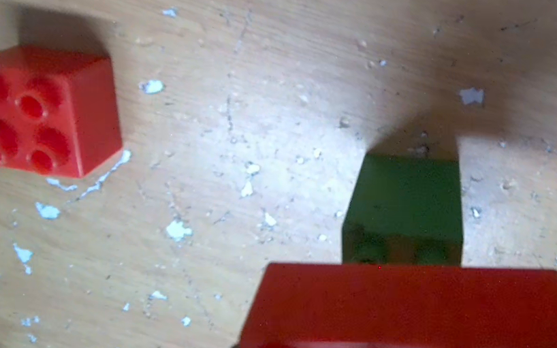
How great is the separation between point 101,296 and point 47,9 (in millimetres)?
108

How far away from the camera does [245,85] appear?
0.15m

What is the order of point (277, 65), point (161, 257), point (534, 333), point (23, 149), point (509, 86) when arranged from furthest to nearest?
point (161, 257)
point (23, 149)
point (277, 65)
point (509, 86)
point (534, 333)

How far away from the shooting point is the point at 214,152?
0.550 feet

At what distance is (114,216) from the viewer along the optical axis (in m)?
0.20

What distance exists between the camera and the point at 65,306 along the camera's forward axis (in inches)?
8.84

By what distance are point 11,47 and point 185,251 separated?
0.284 ft

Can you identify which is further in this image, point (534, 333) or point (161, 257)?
point (161, 257)

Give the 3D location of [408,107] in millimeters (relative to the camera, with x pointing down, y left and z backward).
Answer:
(-19, -41, -137)

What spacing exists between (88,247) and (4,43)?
75 mm

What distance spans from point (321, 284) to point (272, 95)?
0.07 meters

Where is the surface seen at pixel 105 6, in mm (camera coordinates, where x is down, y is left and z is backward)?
(-50, 52, -155)

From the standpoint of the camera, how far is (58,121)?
0.516ft

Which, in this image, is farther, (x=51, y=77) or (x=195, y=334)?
(x=195, y=334)

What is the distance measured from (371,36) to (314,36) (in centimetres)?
1.7

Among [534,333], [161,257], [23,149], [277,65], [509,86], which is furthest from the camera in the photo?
[161,257]

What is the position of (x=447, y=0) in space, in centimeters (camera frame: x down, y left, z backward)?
(-4.6, -4.8, -11.9)

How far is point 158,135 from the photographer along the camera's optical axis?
0.17 metres

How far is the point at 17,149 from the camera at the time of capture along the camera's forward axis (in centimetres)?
16.6

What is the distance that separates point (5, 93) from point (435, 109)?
0.13m

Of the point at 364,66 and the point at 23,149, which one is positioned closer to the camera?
the point at 364,66

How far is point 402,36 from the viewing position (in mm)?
128

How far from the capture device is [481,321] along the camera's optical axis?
78mm
